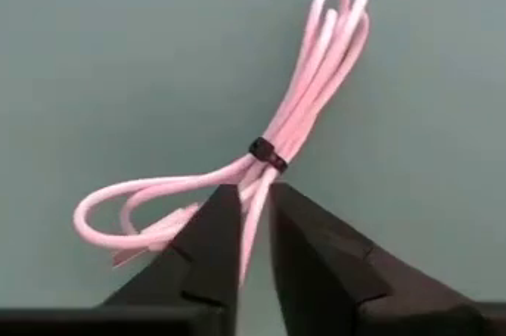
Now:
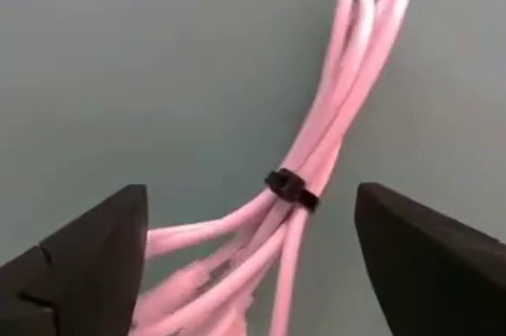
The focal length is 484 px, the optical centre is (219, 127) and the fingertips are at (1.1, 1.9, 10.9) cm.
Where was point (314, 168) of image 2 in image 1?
[283, 140]
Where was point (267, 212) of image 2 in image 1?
[247, 170]
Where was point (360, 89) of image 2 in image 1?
[321, 82]
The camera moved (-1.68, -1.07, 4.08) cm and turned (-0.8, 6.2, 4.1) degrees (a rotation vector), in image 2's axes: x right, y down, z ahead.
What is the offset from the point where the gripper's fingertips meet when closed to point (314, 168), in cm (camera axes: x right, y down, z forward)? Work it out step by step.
In image 1: (283, 140)
Lens distortion: small
Without the rotation = (283, 140) rotated by (0.8, -6.2, -4.1) degrees = (231, 130)
Parallax in x = 231 - 314 = -83 px
Pixels from centre = 231 - 219 = 12 px
Depth = (focal length * move right - pixels from centre * move ahead) / parallax = (484 * (-1.68) - 12 * 4.08) / (-83) = (-813.12 - 48.96) / (-83) = -862.08 / (-83) = 10.4 cm
Right of the camera = (x - centre x) * depth / focal length = (314 - 219) * 10.4 / 484 = 2.0 cm
Down from the camera = (y - centre y) * depth / focal length = (168 - 127) * 10.4 / 484 = 0.9 cm
From the fingertips = (right, down, depth) - fingertips = (2.0, 0.9, 10.4) - (1.1, 1.9, 10.9) = (0.9, -1.0, -0.5) cm
Between the fingers? maybe
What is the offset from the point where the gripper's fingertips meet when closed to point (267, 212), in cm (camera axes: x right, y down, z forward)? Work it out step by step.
In image 1: (247, 170)
Lens distortion: small
Without the rotation = (247, 170) rotated by (0.8, -6.2, -4.1) degrees = (197, 163)
Parallax in x = 197 - 267 = -70 px
Pixels from centre = 197 - 219 = -22 px
Depth = (focal length * move right - pixels from centre * move ahead) / parallax = (484 * (-1.68) - (-22) * 4.08) / (-70) = (-813.12 - (-89.76)) / (-70) = -723.36 / (-70) = 10.3 cm
Right of the camera = (x - centre x) * depth / focal length = (267 - 219) * 10.3 / 484 = 1.0 cm
Down from the camera = (y - centre y) * depth / focal length = (212 - 127) * 10.3 / 484 = 1.8 cm
From the fingertips = (right, down, depth) - fingertips = (1.0, 1.8, 10.3) - (1.1, 1.9, 10.9) = (-0.1, -0.1, -0.6) cm
Between the fingers? yes
